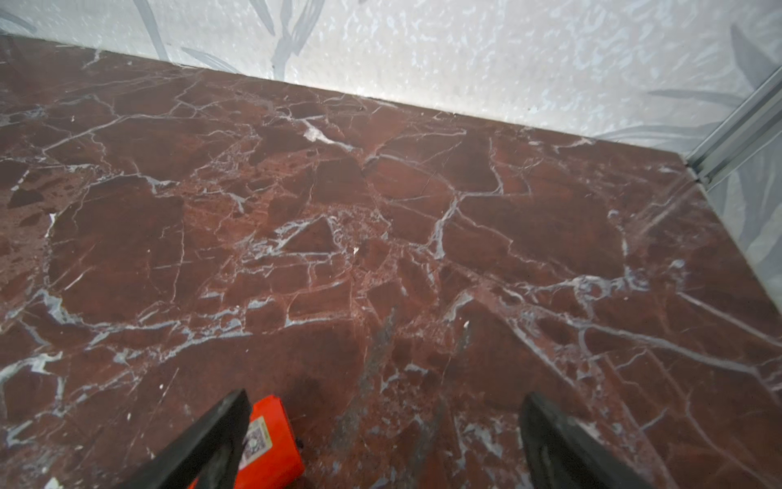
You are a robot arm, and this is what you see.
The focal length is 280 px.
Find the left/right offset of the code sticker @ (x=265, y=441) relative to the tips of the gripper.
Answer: Left by 5.7 centimetres.
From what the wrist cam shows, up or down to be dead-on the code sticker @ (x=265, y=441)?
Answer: Down.
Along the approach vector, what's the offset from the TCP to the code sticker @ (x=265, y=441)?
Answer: 1.6 centimetres.
